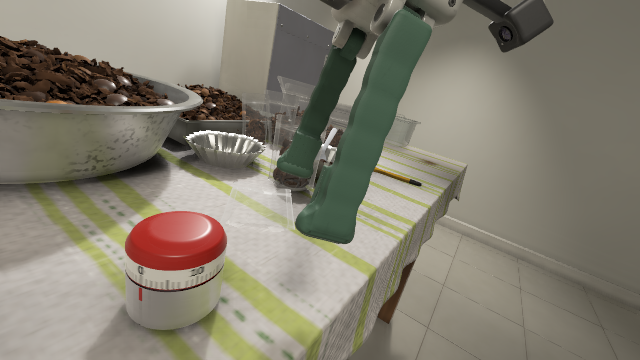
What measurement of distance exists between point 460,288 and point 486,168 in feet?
3.35

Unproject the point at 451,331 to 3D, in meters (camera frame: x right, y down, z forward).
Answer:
(0.603, 0.695, 1.291)

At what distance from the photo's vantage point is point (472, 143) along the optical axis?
2.19m

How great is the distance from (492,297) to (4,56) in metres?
2.04

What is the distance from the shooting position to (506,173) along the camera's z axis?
210.8 centimetres

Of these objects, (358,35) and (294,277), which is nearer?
(358,35)

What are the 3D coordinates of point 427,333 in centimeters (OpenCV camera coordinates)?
(47.7, 68.0, 124.8)

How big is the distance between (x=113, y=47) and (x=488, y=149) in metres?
2.31

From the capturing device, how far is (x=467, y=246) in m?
2.15

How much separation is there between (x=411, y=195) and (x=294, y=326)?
1.343 ft

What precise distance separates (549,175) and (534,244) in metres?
0.52

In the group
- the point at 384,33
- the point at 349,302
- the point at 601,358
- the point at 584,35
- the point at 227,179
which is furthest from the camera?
the point at 584,35

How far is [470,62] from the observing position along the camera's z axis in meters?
2.11

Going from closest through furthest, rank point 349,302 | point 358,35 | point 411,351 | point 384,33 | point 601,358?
point 384,33 → point 358,35 → point 349,302 → point 411,351 → point 601,358

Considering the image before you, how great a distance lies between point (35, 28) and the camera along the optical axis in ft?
1.90

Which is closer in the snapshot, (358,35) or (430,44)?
(358,35)

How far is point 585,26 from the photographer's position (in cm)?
175.3

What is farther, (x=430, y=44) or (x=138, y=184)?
(x=430, y=44)

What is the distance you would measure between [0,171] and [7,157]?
2.1 cm

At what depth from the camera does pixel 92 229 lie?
0.26 m

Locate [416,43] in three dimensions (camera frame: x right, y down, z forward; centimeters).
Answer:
(4.8, -6.8, 14.0)

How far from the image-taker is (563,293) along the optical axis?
1821 mm

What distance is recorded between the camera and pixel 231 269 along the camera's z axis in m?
0.25
